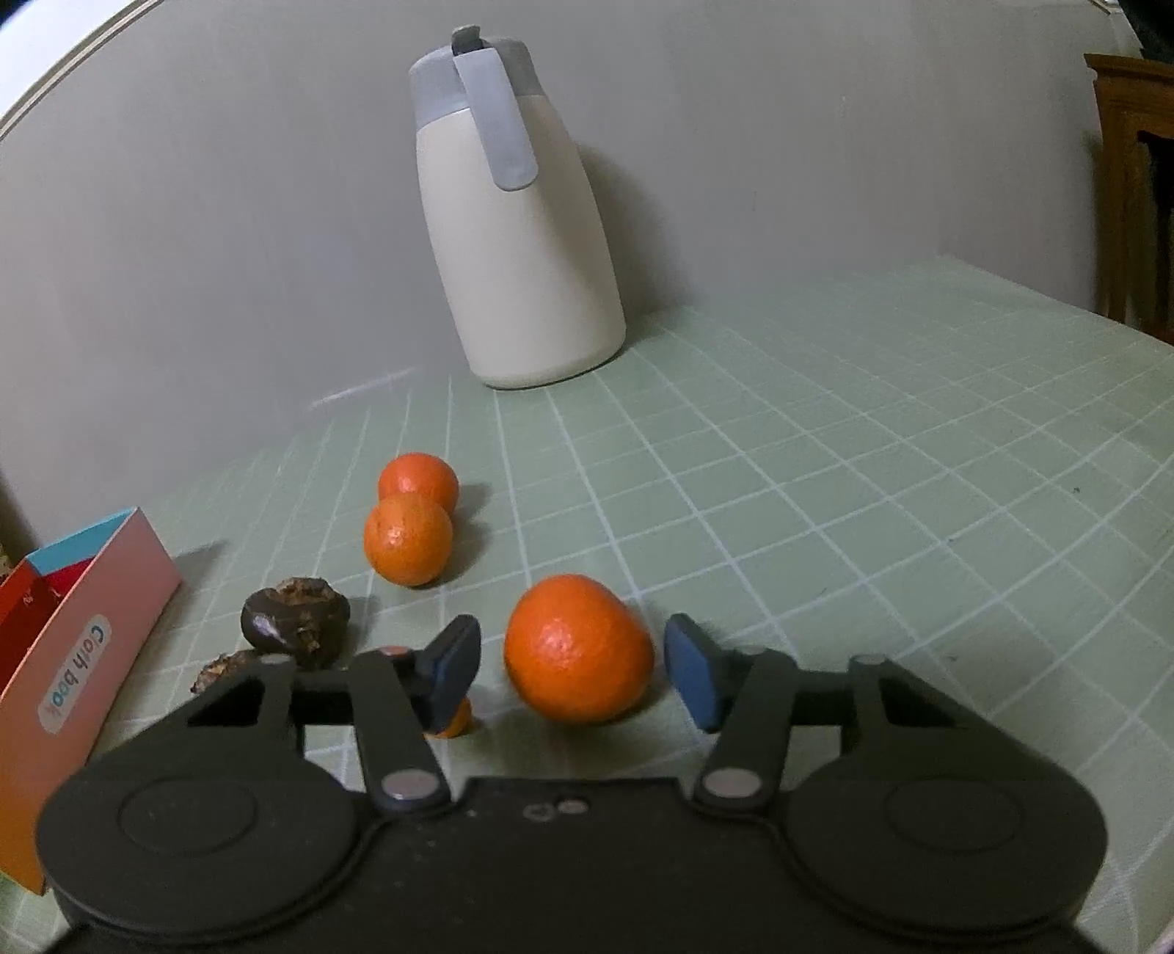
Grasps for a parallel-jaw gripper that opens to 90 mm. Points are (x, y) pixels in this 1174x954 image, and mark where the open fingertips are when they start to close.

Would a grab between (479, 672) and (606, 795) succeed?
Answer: No

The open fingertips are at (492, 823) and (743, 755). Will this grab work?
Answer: No

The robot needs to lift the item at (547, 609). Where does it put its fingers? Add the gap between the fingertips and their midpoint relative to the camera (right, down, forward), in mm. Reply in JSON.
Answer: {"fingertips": [[490, 718], [685, 644]], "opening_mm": 62, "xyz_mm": [5, 54, 155]}

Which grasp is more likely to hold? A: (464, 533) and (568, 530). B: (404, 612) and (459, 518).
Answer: B

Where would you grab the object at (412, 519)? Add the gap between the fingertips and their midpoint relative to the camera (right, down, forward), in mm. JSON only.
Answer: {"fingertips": [[359, 594], [480, 530]], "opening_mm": 62, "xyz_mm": [-68, 28, 235]}

